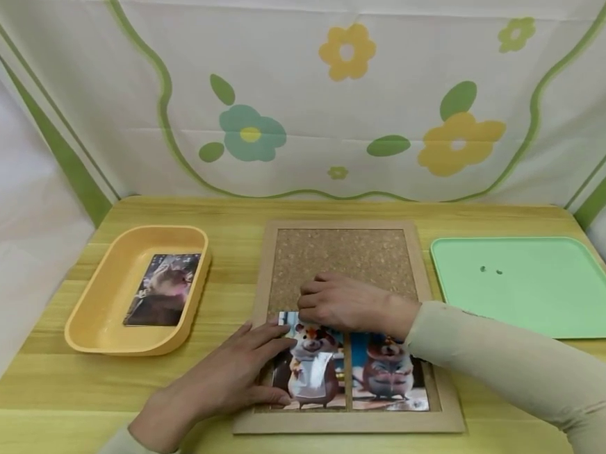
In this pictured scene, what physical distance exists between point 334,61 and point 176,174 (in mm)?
414

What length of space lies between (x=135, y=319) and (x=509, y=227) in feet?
2.38

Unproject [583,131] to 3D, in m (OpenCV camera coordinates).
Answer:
(0.508, -0.192, 0.549)

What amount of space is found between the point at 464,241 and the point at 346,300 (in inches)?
12.98

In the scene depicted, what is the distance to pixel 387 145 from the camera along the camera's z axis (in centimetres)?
58.1

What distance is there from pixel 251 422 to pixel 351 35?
59.7 cm

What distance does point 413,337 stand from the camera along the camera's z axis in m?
0.37

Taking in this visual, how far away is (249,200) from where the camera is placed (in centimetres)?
72.3

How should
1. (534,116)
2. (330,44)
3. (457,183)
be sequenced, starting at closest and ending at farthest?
(330,44)
(534,116)
(457,183)

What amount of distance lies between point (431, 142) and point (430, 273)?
0.27 meters

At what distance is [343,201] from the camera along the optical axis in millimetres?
709

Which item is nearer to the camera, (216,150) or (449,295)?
(449,295)

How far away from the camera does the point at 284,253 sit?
0.61 metres

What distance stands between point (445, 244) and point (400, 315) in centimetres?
26.9

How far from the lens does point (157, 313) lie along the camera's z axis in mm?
547

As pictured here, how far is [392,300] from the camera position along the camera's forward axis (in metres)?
0.42

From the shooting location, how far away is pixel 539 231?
2.071ft

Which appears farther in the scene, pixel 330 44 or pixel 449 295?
pixel 449 295

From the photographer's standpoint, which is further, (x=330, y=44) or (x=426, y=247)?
(x=426, y=247)

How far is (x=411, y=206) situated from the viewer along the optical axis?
68.3 centimetres

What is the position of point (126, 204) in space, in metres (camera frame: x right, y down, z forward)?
(-0.390, -0.055, 0.755)

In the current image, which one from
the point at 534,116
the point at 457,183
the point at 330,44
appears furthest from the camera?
the point at 457,183

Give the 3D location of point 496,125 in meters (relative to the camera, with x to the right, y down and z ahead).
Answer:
(0.339, -0.198, 0.545)
